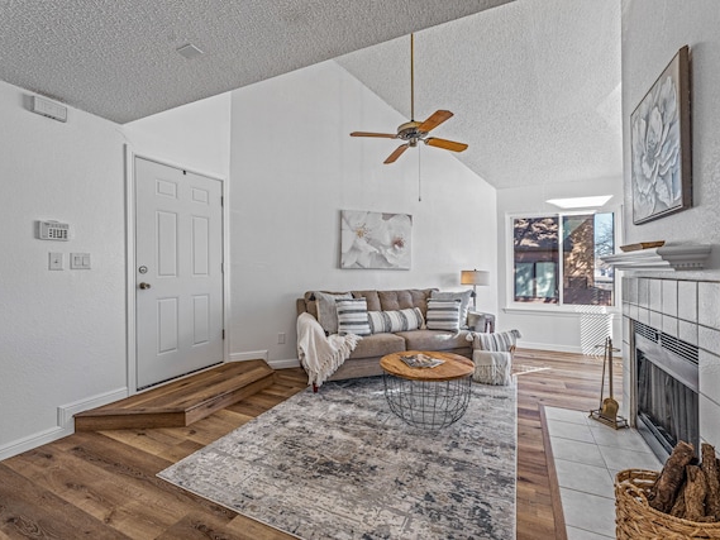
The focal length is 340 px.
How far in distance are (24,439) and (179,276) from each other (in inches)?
63.4

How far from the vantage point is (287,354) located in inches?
166

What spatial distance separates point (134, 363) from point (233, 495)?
1.81 m

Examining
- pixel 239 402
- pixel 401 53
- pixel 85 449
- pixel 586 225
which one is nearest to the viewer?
pixel 85 449

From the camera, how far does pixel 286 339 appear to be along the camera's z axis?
419cm

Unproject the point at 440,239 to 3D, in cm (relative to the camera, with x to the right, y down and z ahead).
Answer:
(122, -45, 504)

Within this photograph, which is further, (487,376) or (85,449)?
(487,376)

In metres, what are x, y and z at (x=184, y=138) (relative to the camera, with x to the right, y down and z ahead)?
(-1.76, -1.32, 3.46)

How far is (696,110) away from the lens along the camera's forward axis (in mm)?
1476

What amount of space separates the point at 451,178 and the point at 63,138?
14.4 feet

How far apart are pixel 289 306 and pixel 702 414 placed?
3666 millimetres

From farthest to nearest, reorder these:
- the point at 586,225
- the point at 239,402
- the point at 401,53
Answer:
the point at 586,225
the point at 401,53
the point at 239,402

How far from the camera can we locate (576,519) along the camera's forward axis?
1.61 metres

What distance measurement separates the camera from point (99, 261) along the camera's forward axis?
2.77 m

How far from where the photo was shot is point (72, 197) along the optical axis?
8.51 feet

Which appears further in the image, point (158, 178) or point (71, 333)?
point (158, 178)

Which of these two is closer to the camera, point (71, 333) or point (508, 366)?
point (71, 333)

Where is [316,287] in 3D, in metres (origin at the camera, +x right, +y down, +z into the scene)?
(-0.55, 0.23, 4.37)

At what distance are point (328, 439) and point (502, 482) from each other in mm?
1158

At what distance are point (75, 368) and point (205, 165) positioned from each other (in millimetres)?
2206

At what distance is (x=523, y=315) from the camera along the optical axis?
200 inches

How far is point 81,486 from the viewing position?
1.95m

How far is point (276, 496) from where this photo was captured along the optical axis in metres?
1.82
